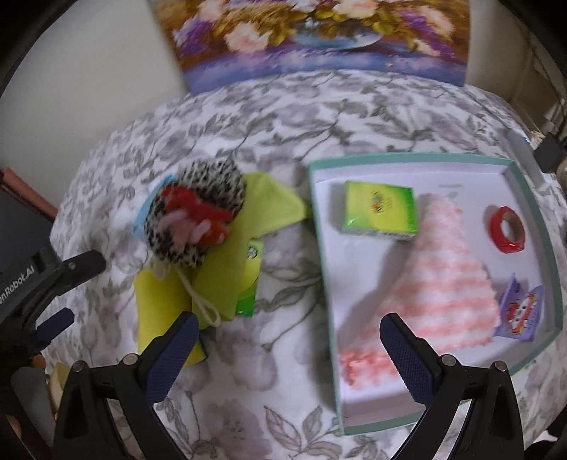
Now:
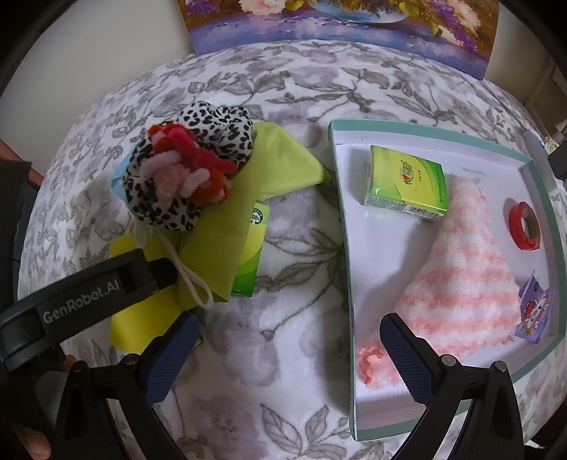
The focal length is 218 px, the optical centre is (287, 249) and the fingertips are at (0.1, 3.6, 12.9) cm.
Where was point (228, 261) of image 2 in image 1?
[230, 288]
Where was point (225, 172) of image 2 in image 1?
[223, 220]
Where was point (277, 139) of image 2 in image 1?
[265, 185]
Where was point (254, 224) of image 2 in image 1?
[251, 257]
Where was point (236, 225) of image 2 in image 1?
[235, 260]
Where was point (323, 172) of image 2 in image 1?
[305, 210]
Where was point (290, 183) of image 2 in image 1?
[277, 222]
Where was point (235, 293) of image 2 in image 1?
[239, 314]
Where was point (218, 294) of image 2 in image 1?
[224, 315]
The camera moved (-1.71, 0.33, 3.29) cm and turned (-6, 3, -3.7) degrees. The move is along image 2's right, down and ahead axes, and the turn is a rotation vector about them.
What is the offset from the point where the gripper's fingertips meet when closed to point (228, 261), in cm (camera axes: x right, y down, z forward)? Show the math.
In image 1: (230, 288)
Lens distortion: small
Corrected for the turn = (230, 288) rotated by (6, -3, 3.7) degrees = (217, 261)
Disparity in x = 217 - 228 = -11 px
Pixels from centre = 217 - 287 = -70 px
Depth = (focal length * move right - pixels from centre * move ahead) / disparity = (218 * (-1.71) - (-70) * 3.29) / (-11) = (-372.78 - (-230.3)) / (-11) = -142.48 / (-11) = 13.0 cm
Right of the camera = (x - centre x) * depth / focal length = (228 - 287) * 13.0 / 218 = -3.5 cm
Down from the camera = (y - centre y) * depth / focal length = (261 - 249) * 13.0 / 218 = 0.7 cm
Offset = (right, down, depth) - fingertips = (-3.5, 0.7, 13.0) - (0.1, 3.6, 12.9) = (-3.6, -2.9, 0.1) cm
Is that point where the fingertips would close? no
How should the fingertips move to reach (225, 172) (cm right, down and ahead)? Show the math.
In image 1: (223, 220)
Lens distortion: too large to triangulate
Depth: about 11.0 cm
Right of the camera: about -3.4 cm
Down from the camera: about -4.2 cm
Offset = (right, down, depth) - fingertips = (-3.4, -4.2, 11.0) - (0.1, 3.6, 12.9) = (-3.5, -7.8, -1.9) cm
Is that point where the fingertips would close? no
